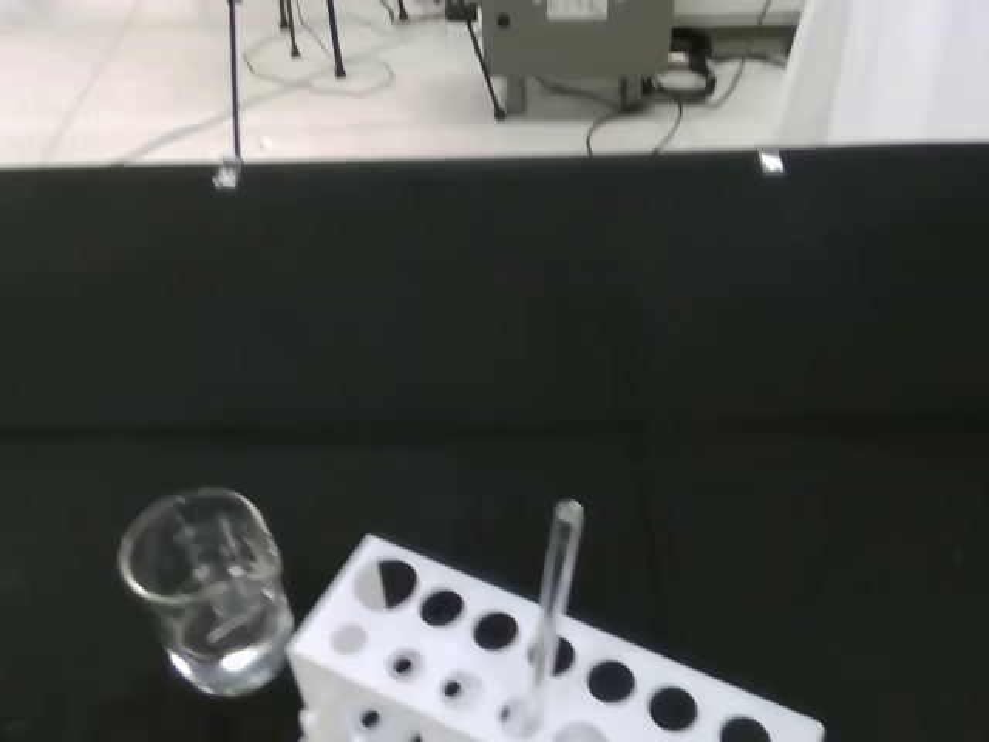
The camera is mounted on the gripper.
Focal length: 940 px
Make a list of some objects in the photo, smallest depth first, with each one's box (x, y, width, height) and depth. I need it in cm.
- white test tube rack: [289, 536, 535, 206]; 43.1 cm
- glass beaker: [117, 488, 177, 208]; 51.8 cm
- gray metal box: [482, 0, 192, 79]; 227.4 cm

